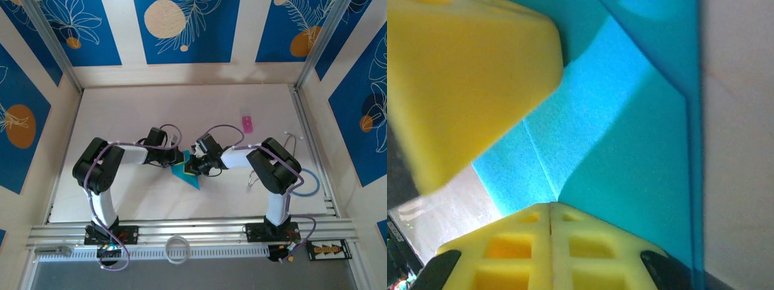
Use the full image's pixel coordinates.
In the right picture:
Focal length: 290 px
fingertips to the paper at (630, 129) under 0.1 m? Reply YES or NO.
YES
